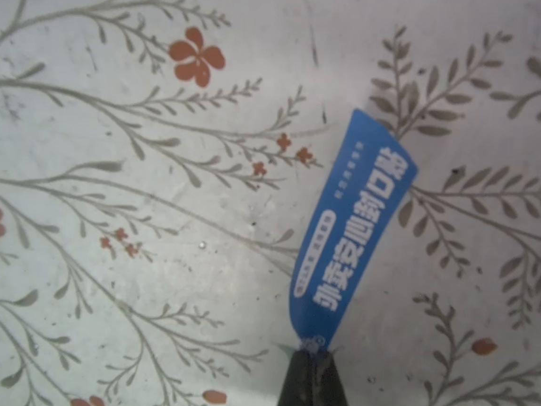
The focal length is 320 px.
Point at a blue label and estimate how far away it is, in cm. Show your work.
Pixel: (374, 169)
Endpoints: (311, 219), (375, 245)
Apparent span = √((375 - 311)² + (245 - 219)²) = 69 px
True span ≈ 1.9 cm
Distance from the camera = focal length × true span / apparent span = 320 × 1.9 / 69 = 8.8 cm
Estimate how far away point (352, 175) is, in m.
0.087
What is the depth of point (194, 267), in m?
0.099
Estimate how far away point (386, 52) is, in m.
0.081
